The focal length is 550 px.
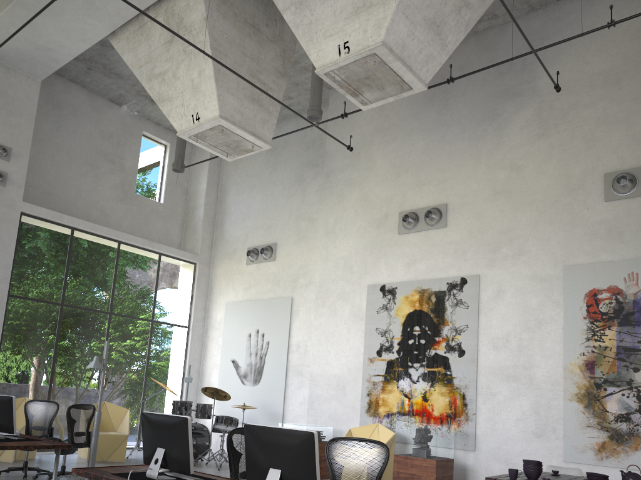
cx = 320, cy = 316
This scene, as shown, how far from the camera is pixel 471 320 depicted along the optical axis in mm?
9546

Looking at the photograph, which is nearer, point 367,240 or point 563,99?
point 563,99

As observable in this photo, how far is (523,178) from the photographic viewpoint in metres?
9.38

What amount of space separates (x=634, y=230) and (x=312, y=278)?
6.65 metres

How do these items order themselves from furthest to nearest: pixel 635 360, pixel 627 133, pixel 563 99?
pixel 563 99 > pixel 627 133 > pixel 635 360

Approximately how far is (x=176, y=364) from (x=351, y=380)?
83.1 ft

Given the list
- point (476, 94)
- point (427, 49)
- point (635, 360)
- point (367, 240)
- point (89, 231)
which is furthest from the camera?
point (89, 231)

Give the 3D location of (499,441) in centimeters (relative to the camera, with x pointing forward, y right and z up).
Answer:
(891, 291, -203)

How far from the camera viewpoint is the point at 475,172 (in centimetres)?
998

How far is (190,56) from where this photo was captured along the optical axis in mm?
8930

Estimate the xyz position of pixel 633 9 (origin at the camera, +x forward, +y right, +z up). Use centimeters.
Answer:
(869, 495, 486)

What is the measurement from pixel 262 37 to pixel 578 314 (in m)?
7.00

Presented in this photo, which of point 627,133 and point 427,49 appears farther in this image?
point 627,133

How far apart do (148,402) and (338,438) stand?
104ft

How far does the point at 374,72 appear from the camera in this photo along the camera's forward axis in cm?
742

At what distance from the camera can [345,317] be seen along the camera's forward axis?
11.3 m

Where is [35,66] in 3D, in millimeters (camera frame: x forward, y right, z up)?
(11208, -5812, 5100)

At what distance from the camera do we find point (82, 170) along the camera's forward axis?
13.2 m

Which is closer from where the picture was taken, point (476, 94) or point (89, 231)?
point (476, 94)

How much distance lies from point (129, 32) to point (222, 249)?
6.11m

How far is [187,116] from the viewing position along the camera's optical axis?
30.1 ft

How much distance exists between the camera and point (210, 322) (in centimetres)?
1474

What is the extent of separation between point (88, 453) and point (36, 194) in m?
5.95
